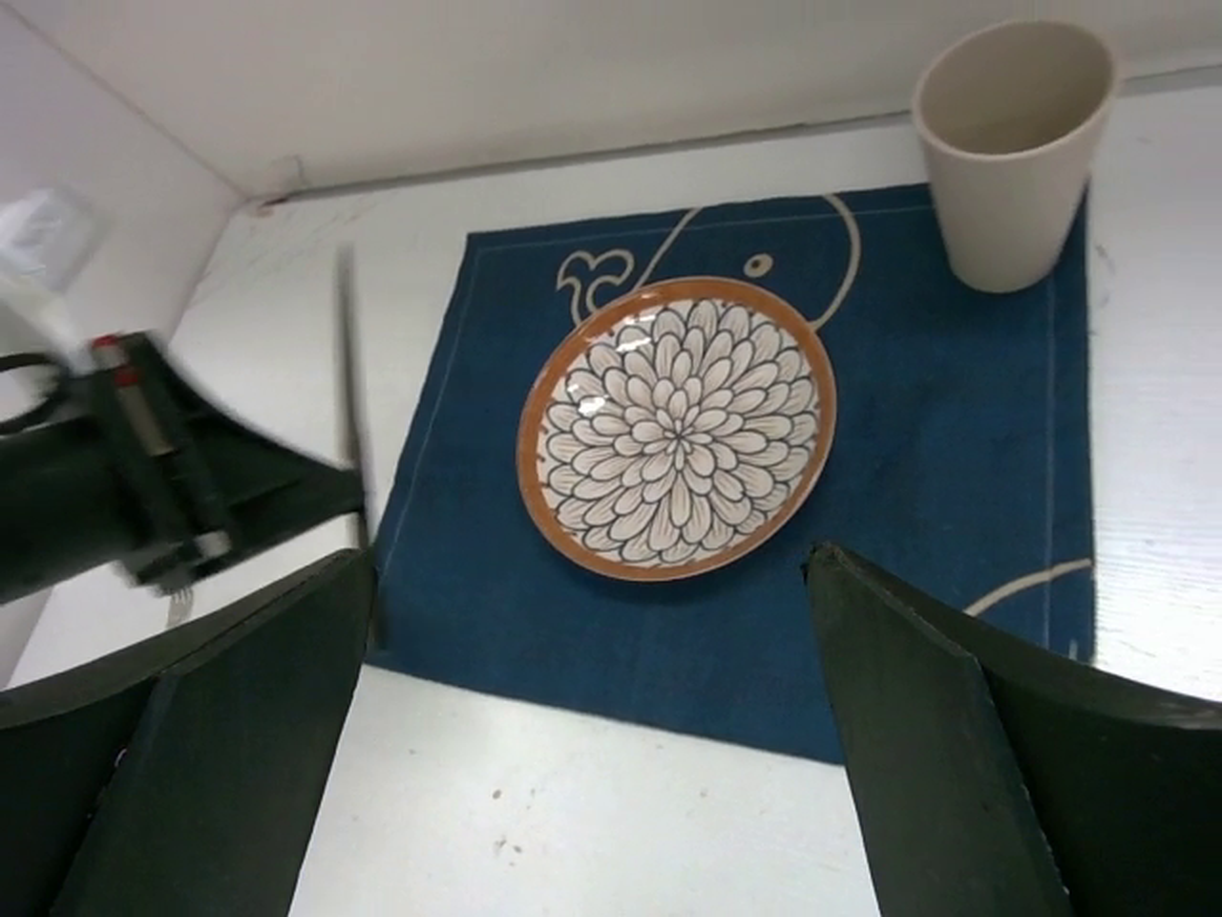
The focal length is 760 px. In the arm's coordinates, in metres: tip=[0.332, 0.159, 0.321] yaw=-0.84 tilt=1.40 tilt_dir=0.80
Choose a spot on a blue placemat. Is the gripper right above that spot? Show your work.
Blue placemat: pixel (957, 476)
Spot straight below the gripper: (833, 754)
Offset right in the picture ≈ 0.090 m
Offset up in the picture ≈ 0.137 m
Picture right, in the arm's axes = (cos(yaw), sin(yaw)) = (cos(-0.84), sin(-0.84)) = (0.667, -0.745)
Picture up, in the arm's axes = (-sin(yaw), cos(yaw)) = (0.745, 0.667)
Move = offset right × picture right + offset up × picture up = 0.090 × (0.667, -0.745) + 0.137 × (0.745, 0.667) = (0.162, 0.024) m
Goal = tip + move = (0.332, 0.159) + (0.162, 0.024) = (0.494, 0.183) m
Distance to move = √(0.162² + 0.024²) = 0.164 m
Lined up (within 0.02 m)? 0.164 ≥ 0.02, so no
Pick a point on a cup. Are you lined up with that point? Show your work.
Cup: pixel (1012, 104)
Spot straight below the gripper: (833, 754)
Offset right in the picture ≈ 0.154 m
Offset up in the picture ≈ 0.292 m
Picture right, in the arm's axes = (cos(yaw), sin(yaw)) = (cos(-0.84), sin(-0.84)) = (0.667, -0.745)
Picture up, in the arm's axes = (-sin(yaw), cos(yaw)) = (0.745, 0.667)
Move = offset right × picture right + offset up × picture up = 0.154 × (0.667, -0.745) + 0.292 × (0.745, 0.667) = (0.320, 0.080) m
Goal = tip + move = (0.332, 0.159) + (0.320, 0.080) = (0.652, 0.239) m
Distance to move = √(0.320² + 0.080²) = 0.330 m
Lined up (within 0.02 m)? 0.330 ≥ 0.02, so no
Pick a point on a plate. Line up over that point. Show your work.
Plate: pixel (676, 428)
Spot straight below the gripper: (833, 754)
Offset right in the picture ≈ -0.067 m
Offset up in the picture ≈ 0.202 m
Picture right, in the arm's axes = (cos(yaw), sin(yaw)) = (cos(-0.84), sin(-0.84)) = (0.667, -0.745)
Picture up, in the arm's axes = (-sin(yaw), cos(yaw)) = (0.745, 0.667)
Move = offset right × picture right + offset up × picture up = -0.067 × (0.667, -0.745) + 0.202 × (0.745, 0.667) = (0.106, 0.185) m
Goal = tip + move = (0.332, 0.159) + (0.106, 0.185) = (0.438, 0.344) m
Distance to move = √(0.106² + 0.185²) = 0.213 m
Lined up before moving (within 0.02 m)? 0.213 ≥ 0.02, so no
